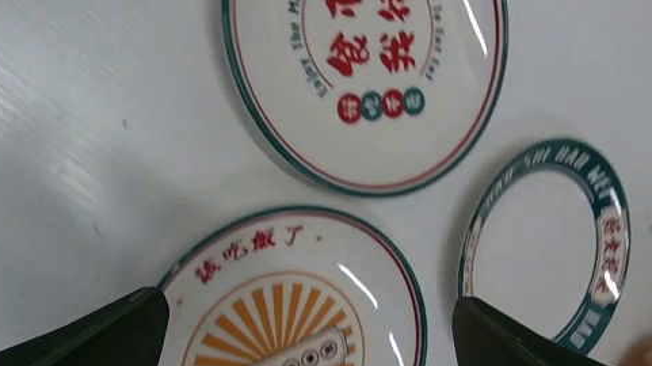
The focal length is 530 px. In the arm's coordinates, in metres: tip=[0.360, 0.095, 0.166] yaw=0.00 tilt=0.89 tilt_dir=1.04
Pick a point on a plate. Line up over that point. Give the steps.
Plate: pixel (365, 22)
Where the gripper would land: (160, 236)
Gap right in the image ≈ 0.125 m
Gap up in the image ≈ 0.124 m
Image right, in the arm's axes = (cos(yaw), sin(yaw)) = (cos(0.00), sin(0.00)) = (1.000, 0.000)
Image up, in the arm's axes = (-sin(yaw), cos(yaw)) = (0.000, 1.000)
Move = gap right × image right + gap up × image up = 0.125 × (1.000, 0.000) + 0.124 × (0.000, 1.000) = (0.125, 0.124) m
Goal = tip + move = (0.360, 0.095) + (0.125, 0.124) = (0.485, 0.219) m
Length of the move = √(0.125² + 0.124²) = 0.176 m
Lined up before the move (within 0.02 m)? 0.176 ≥ 0.02, so no
